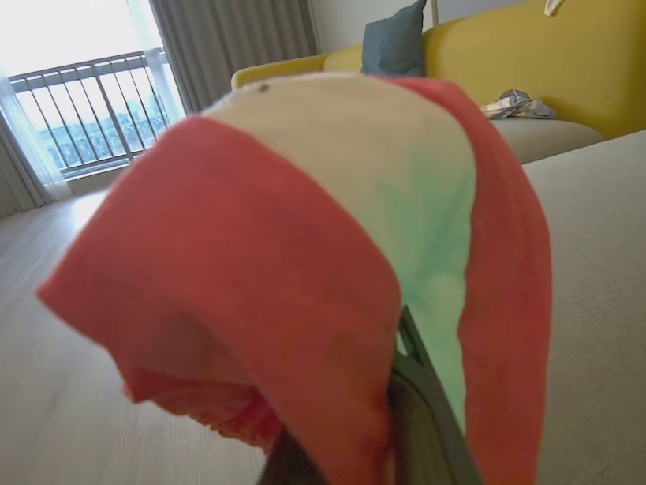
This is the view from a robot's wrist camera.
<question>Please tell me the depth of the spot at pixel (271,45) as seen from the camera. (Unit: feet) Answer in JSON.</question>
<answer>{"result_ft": 11.2}</answer>
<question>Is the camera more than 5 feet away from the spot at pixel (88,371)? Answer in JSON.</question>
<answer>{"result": false}</answer>
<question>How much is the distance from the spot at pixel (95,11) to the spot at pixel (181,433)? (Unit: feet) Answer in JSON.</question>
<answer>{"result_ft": 11.1}</answer>
